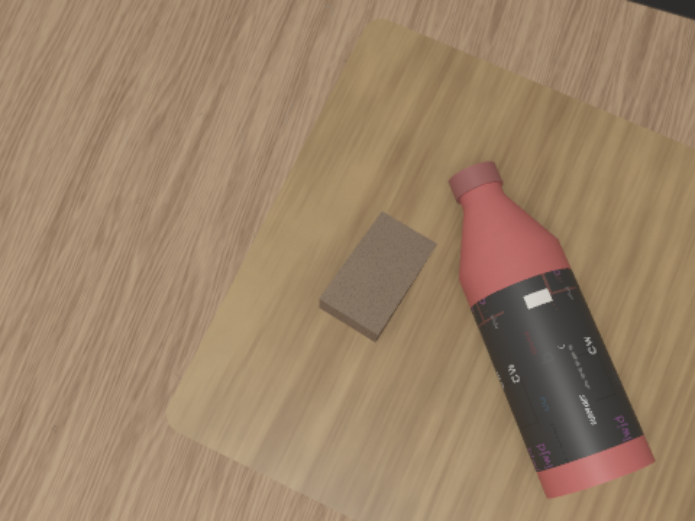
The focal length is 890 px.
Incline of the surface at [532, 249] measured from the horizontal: 11 degrees
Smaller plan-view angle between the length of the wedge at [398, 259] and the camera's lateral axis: 58 degrees
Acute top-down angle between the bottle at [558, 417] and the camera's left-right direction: 70 degrees
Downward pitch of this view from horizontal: 74 degrees
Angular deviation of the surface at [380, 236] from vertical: 71 degrees
